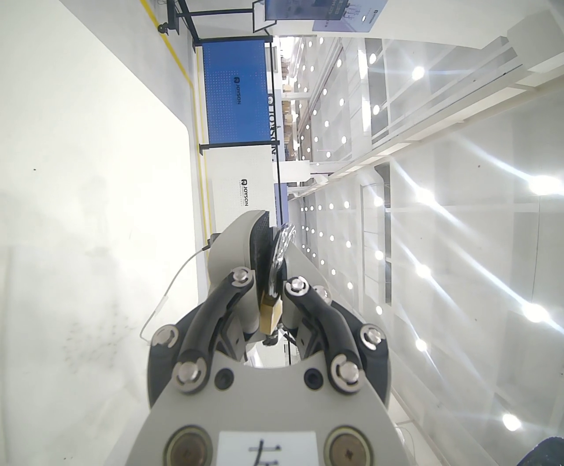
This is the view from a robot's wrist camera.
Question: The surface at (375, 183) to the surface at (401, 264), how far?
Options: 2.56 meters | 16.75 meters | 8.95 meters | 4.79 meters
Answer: 2.56 meters

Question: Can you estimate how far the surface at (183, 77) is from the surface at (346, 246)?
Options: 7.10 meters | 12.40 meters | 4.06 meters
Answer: 7.10 meters

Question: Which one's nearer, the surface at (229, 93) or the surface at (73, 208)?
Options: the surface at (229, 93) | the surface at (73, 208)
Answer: the surface at (73, 208)

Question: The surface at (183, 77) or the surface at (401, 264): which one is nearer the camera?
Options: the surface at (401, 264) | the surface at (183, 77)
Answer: the surface at (183, 77)

